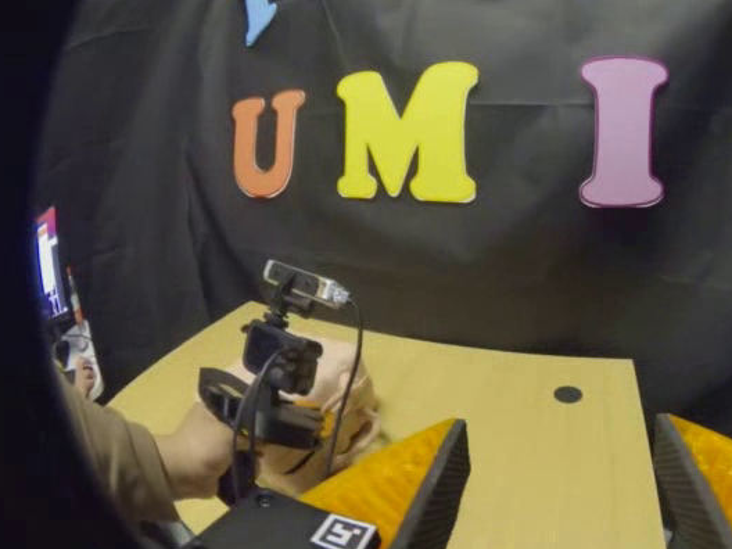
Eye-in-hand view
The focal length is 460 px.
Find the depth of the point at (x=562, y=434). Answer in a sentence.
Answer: The distance between the lens and the point at (x=562, y=434) is 65.0 centimeters.
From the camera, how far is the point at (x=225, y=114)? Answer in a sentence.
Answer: Measured from the camera, the point at (x=225, y=114) is 125.1 centimeters away.
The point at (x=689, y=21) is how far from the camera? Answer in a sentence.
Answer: The point at (x=689, y=21) appears at a camera distance of 54.6 centimeters.
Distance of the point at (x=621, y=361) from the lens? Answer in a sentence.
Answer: The z-distance from the camera to the point at (x=621, y=361) is 80.4 centimeters.
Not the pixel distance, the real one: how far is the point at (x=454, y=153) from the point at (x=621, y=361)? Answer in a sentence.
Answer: The straight-line distance between the point at (x=454, y=153) and the point at (x=621, y=361) is 58.7 centimeters.
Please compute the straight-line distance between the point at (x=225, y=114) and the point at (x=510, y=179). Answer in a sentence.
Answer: The distance separating the point at (x=225, y=114) and the point at (x=510, y=179) is roughly 91.2 centimeters.
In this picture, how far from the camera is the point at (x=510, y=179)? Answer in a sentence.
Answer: As far as I can tell, the point at (x=510, y=179) is 78.8 centimeters from the camera.
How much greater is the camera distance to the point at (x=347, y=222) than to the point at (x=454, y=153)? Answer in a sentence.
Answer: Along the depth axis, the point at (x=347, y=222) lies beyond the point at (x=454, y=153) by 19.0 centimeters.
